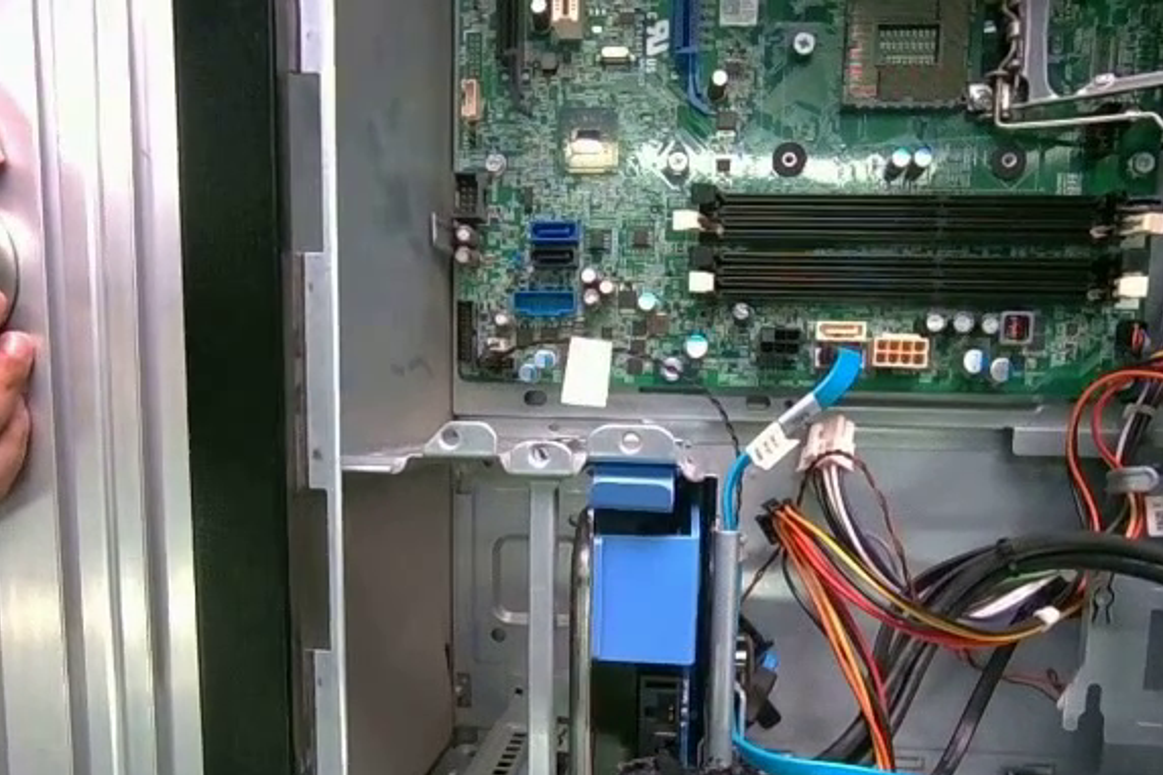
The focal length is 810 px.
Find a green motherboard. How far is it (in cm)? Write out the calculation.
Pixel: (728, 188)
Endpoints: (458, 191), (1133, 200)
Apparent span = sqrt((1133 - 458)^2 + (200 - 191)^2) = 675 px
True span: about 23.2 cm
Depth = focal length * true span / apparent span = 810 * 23.2 / 675 = 27.8 cm
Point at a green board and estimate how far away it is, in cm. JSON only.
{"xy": [787, 96], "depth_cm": 28.5}
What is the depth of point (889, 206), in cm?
28.1
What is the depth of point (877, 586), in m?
0.24
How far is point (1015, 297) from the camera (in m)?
0.28
